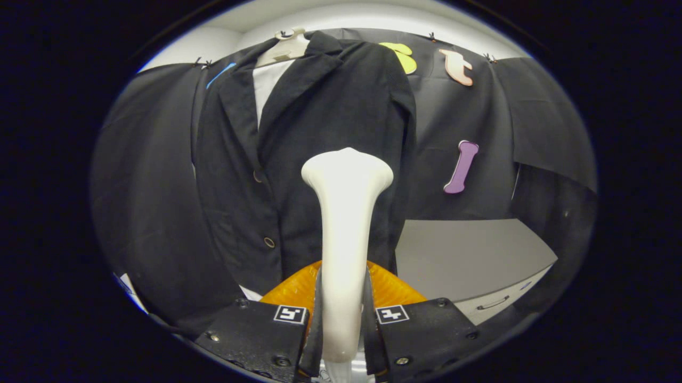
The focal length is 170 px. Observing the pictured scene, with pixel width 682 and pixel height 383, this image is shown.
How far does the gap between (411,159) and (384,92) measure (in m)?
0.131

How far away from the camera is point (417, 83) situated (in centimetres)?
54.0

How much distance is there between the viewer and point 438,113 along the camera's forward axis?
22.67 inches

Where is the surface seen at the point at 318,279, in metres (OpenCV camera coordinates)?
(-0.019, 0.069, 0.105)

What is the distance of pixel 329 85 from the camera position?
204 millimetres

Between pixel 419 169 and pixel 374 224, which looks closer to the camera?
pixel 374 224

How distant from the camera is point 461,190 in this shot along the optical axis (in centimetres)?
71.7

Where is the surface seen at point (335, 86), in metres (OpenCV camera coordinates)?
(-0.015, -0.182, 0.204)

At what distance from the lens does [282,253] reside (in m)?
0.281

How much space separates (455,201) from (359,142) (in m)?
0.754

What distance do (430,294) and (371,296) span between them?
211 mm

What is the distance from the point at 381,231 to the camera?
0.859ft

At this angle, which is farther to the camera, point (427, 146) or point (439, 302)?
point (427, 146)

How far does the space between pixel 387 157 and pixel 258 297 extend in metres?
0.466

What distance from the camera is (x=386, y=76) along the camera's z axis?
20.5cm

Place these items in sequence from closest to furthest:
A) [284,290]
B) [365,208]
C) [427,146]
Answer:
[284,290], [365,208], [427,146]

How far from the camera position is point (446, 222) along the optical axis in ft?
1.432

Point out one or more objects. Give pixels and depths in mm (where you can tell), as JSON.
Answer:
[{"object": "white garment steamer", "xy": [345, 213], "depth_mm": 126}, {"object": "drawer handle", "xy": [493, 304]}, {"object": "black jacket", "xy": [314, 138], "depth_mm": 227}, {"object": "pale mannequin form", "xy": [282, 48]}, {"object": "white shirt", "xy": [266, 85], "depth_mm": 218}]
